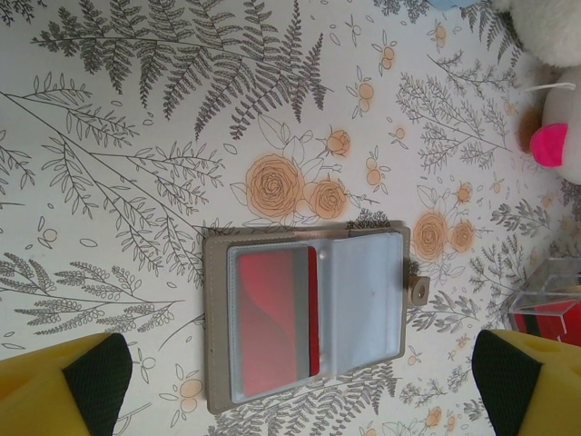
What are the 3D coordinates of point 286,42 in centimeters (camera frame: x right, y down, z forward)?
(-0.5, -11.0, 22.0)

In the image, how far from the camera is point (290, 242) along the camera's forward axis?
0.737 ft

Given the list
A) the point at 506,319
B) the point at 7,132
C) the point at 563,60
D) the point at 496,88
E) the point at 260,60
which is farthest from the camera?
the point at 506,319

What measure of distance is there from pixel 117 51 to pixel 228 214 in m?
0.102

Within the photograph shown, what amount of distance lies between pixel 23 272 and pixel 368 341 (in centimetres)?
21.0

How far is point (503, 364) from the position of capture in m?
0.080

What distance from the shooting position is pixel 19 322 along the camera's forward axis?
0.164 metres

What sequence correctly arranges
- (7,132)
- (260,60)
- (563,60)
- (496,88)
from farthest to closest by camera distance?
(496,88) → (563,60) → (260,60) → (7,132)

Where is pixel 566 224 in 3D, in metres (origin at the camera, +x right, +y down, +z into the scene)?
(0.311, 0.007, 0.398)

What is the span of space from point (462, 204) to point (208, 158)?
0.741 ft

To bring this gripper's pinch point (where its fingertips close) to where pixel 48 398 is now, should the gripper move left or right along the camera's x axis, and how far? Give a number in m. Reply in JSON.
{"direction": "left", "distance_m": 0.048}

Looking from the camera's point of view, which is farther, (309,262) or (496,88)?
(496,88)

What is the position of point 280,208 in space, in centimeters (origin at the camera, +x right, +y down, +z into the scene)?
(-0.9, -0.6, 22.5)

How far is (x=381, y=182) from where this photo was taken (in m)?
0.264

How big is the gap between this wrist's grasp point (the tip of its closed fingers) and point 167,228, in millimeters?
126

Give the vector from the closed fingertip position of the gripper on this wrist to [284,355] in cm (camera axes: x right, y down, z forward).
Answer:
(-0.7, 5.1, 12.7)

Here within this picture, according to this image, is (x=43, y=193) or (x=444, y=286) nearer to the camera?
(x=43, y=193)

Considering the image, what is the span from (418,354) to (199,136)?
245 millimetres

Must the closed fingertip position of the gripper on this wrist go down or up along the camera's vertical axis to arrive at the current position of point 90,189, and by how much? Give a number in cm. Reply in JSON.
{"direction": "up", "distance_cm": 4.9}

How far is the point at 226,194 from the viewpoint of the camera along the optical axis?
0.683 ft

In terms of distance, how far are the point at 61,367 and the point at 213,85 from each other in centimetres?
16.7

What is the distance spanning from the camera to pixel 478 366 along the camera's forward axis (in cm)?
9.0

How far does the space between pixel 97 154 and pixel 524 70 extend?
0.380 metres

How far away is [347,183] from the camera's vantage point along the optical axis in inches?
9.80

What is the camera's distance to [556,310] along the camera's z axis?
0.314 metres

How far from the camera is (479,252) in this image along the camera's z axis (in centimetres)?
32.5
